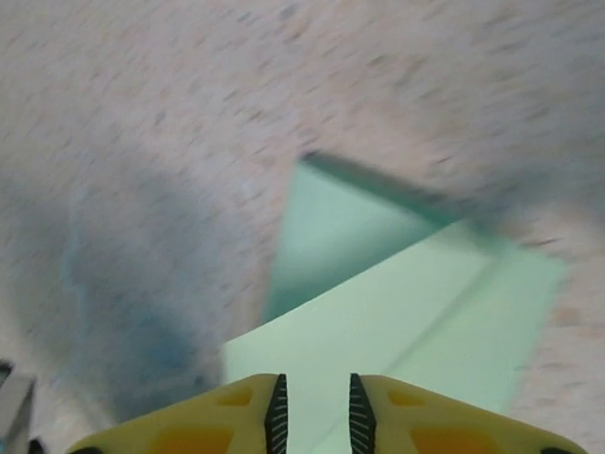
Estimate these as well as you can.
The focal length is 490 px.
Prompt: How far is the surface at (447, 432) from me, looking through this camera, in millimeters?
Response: 69 mm.

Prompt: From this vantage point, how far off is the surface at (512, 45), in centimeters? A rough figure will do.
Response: The depth is 13 cm.

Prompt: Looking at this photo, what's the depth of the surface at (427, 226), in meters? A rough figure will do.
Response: I'd estimate 0.15 m.

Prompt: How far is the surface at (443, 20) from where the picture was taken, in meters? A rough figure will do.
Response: Around 0.14 m.

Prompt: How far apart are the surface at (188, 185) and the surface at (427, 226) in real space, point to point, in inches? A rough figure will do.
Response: I get 5 in.

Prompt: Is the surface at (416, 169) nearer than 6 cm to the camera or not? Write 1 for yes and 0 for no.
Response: 0

